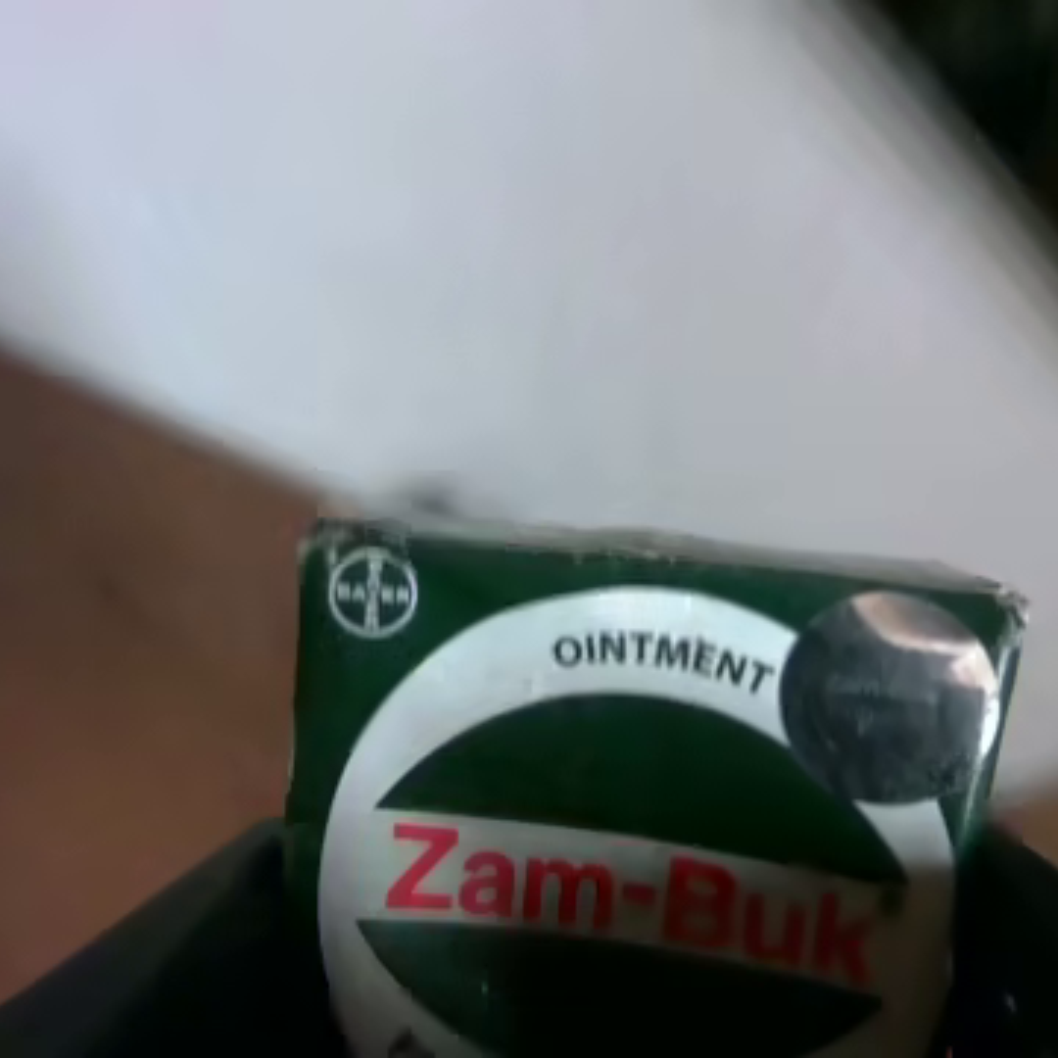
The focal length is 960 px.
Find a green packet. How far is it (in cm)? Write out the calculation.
Position in the image: (648, 733)
Edges: (293, 783), (983, 821)
Span in pixels = sqrt((983 - 293)**2 + (821 - 783)**2) = 691 px
Real span ~ 5.8 cm
Depth = focal length * real span / span in pixels = 960 * 5.8 / 691 = 8.1 cm
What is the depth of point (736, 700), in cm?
7.7
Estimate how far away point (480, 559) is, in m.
0.078
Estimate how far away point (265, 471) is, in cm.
55.4
